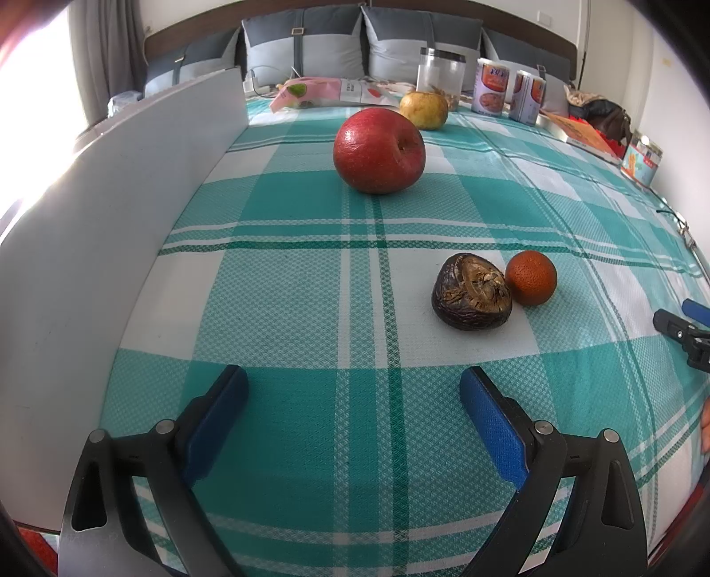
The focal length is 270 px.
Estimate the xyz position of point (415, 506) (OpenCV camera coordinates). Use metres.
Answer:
(0.024, 0.081, 0.079)

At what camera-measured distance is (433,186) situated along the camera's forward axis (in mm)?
208

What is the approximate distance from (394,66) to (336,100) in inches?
35.28

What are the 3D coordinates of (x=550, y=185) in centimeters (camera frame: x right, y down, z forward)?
(22.5, -12.2, 23.1)

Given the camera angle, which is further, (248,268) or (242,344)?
(248,268)

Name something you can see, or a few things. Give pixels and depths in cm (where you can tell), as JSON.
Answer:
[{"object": "white board", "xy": [102, 231]}, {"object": "red apple", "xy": [380, 151], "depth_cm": 16.1}, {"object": "small orange fruit", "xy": [530, 278], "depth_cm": 12.2}, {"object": "dark shrivelled fruit", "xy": [471, 292], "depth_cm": 11.6}, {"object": "teal-and-white checked cloth", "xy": [284, 311], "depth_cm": 13.5}, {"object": "yellow-green fruit", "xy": [424, 110], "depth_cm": 27.8}]

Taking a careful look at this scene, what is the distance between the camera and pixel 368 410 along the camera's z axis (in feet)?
0.345

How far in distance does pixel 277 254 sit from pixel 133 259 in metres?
0.101

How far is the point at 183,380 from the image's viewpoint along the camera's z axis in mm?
111

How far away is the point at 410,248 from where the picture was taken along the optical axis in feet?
0.534

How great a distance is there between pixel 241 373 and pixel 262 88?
1208 millimetres

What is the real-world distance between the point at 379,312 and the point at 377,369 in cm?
3.0

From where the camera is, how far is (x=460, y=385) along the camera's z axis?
0.351ft

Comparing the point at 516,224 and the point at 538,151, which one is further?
the point at 538,151

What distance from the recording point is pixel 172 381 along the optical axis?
0.359ft

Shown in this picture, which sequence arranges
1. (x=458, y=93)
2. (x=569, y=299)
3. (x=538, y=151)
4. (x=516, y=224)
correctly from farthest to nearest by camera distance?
(x=458, y=93) → (x=538, y=151) → (x=516, y=224) → (x=569, y=299)

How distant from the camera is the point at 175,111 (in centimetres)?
15.4

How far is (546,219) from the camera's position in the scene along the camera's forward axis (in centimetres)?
18.7
